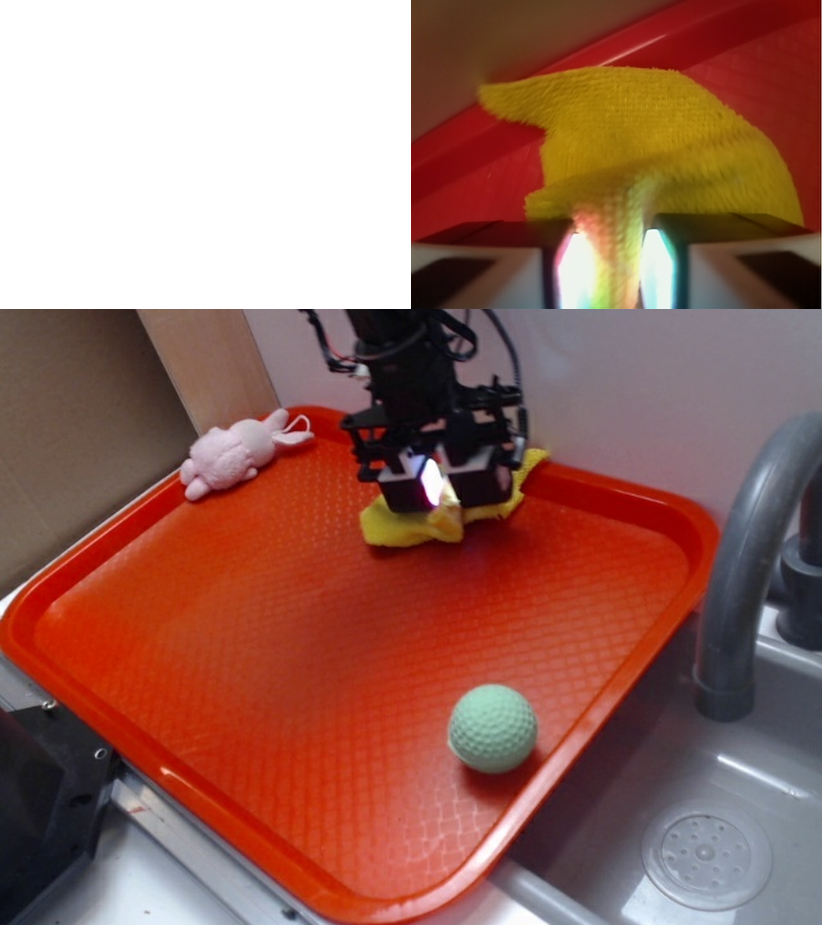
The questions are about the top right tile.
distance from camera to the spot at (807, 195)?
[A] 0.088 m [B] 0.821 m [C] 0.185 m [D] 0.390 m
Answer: [A] 0.088 m
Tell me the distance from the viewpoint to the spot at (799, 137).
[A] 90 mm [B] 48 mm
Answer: [A] 90 mm
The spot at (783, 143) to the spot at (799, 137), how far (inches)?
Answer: 0.4 in
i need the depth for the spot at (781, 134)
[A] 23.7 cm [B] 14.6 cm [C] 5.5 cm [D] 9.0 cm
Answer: [D] 9.0 cm
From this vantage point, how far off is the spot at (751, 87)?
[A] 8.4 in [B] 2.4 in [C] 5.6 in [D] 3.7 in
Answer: [D] 3.7 in
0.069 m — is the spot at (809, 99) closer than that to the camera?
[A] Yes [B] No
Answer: [B] No
